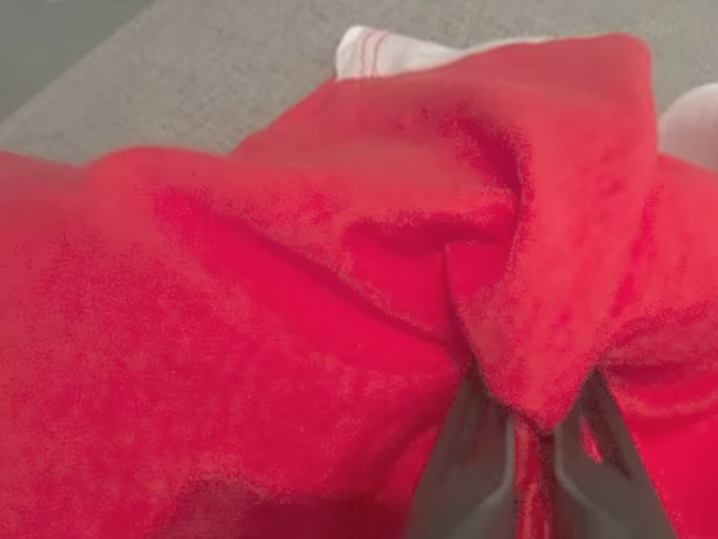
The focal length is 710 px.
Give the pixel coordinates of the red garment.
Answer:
(171, 347)

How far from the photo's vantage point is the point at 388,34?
227 mm

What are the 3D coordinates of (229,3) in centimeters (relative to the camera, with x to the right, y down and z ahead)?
(-3.8, -8.1, 24.0)

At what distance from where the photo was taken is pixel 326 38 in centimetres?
23.1

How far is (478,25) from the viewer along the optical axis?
0.239m

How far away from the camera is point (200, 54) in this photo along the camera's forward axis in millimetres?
227

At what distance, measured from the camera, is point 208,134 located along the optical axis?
0.214 meters

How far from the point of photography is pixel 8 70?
69.6cm

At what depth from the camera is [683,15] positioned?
0.839ft

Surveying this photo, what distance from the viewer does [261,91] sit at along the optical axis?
0.722 feet
